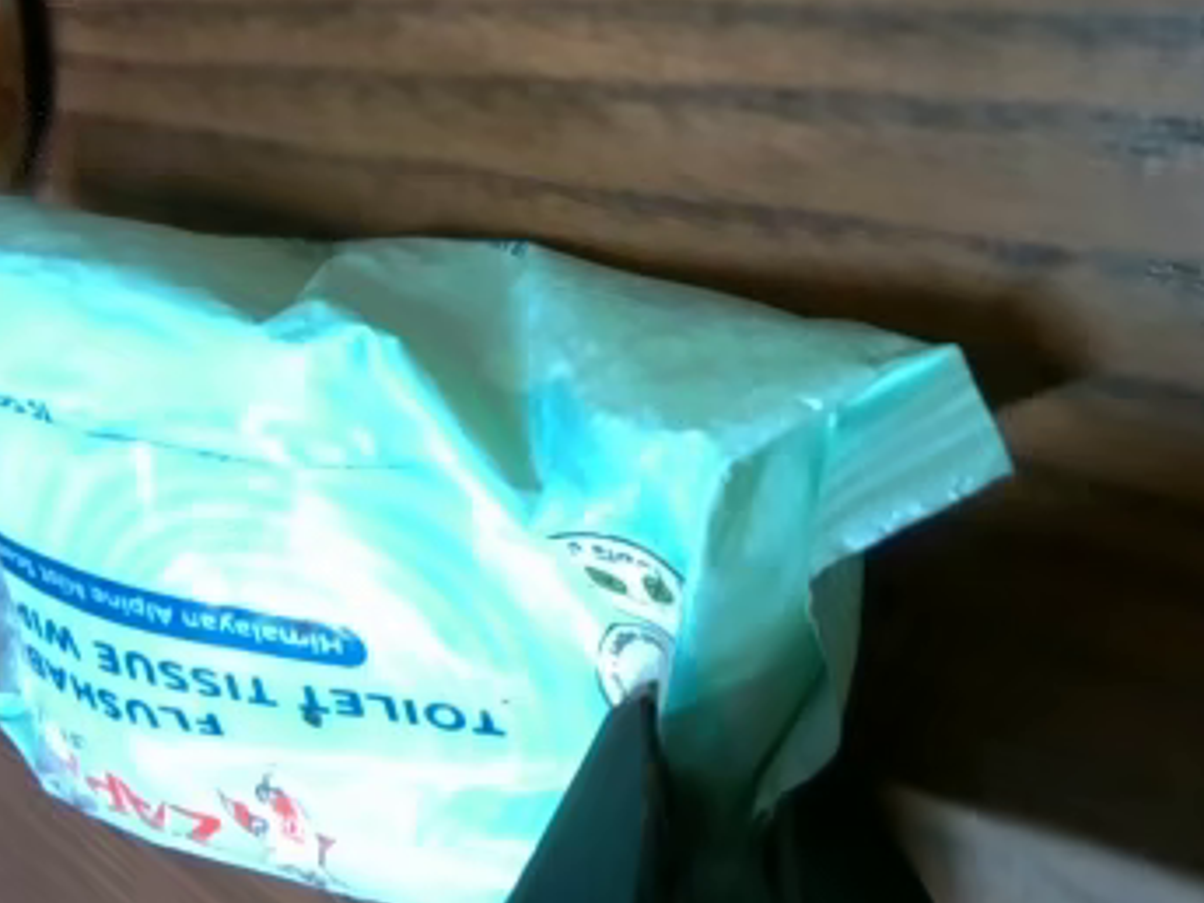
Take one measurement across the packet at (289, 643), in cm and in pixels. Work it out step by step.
Real span ≈ 6.5 cm
Endpoints: (235, 864), (389, 238)
Span in the image = √((389 − 235)² + (864 − 238)²) = 645 px
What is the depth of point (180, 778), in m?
0.110
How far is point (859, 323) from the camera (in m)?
0.088
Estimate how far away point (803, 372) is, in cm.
8.0
